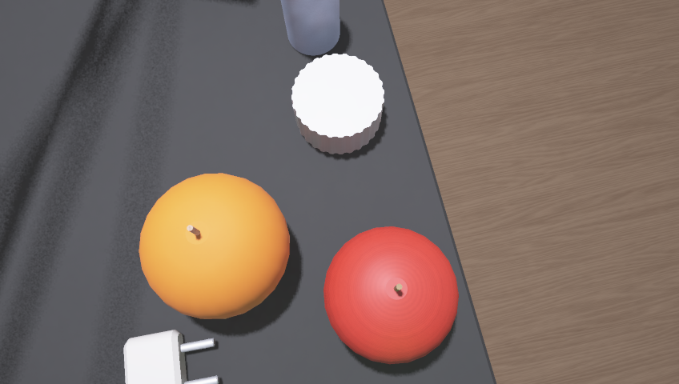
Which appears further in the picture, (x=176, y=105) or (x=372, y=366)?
(x=176, y=105)

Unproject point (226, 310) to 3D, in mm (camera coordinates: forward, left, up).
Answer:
(215, 52, -54)

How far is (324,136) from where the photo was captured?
0.26 m

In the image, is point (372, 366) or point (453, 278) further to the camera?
point (372, 366)

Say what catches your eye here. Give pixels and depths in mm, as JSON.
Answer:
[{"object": "cap", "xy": [338, 103], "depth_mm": 264}]

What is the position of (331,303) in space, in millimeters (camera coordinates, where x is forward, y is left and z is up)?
(217, 4, -52)

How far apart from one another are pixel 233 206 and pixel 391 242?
0.07 metres

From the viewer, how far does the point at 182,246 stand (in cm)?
20.3

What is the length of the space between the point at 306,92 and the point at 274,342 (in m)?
0.14

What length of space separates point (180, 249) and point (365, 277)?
0.267 feet

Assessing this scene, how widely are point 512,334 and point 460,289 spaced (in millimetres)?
761

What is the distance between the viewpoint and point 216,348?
0.26 m

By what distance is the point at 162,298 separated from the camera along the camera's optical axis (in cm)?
21.5

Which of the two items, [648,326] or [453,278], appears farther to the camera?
[648,326]

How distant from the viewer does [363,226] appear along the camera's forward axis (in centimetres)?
27.2

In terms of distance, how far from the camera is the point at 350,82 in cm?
26.8

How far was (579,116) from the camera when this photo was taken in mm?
1058

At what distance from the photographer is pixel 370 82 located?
268mm
